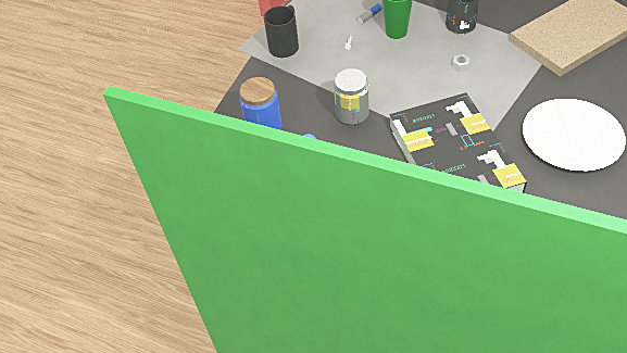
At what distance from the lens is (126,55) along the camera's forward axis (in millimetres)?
2815

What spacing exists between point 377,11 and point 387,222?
0.695m

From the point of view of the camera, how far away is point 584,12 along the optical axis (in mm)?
1439

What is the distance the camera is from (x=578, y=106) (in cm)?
128.7

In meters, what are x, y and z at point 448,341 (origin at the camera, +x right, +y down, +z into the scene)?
(0.240, 0.294, 1.203)

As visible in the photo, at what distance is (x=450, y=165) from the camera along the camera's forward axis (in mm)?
1194

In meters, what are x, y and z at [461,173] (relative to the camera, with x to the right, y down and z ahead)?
(0.261, -0.006, 1.182)

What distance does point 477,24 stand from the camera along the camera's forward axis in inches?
58.15

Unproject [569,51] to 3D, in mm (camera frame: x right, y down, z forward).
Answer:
(525, -256, 1368)

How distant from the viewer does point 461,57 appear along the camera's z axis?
139.3 cm

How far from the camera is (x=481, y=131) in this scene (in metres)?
1.237

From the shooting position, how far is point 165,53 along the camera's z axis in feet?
9.200

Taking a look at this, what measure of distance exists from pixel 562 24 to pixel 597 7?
0.099 m

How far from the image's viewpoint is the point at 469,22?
1.432 m
